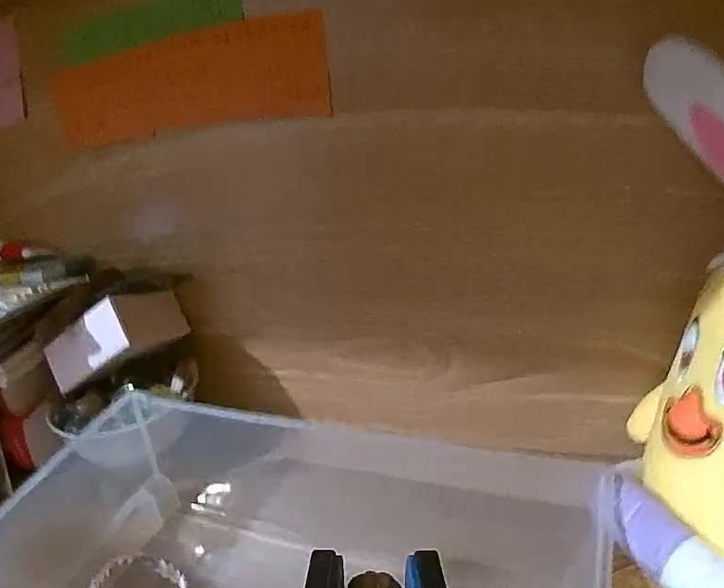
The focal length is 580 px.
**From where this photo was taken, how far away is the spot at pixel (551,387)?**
Roughly 337 mm.

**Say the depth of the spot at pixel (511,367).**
Roughly 341 mm.

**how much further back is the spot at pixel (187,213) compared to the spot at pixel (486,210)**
Roughly 53 mm.

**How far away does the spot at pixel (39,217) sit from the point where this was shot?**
Roughly 402 mm.

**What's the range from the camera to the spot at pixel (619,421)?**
Roughly 328 mm.

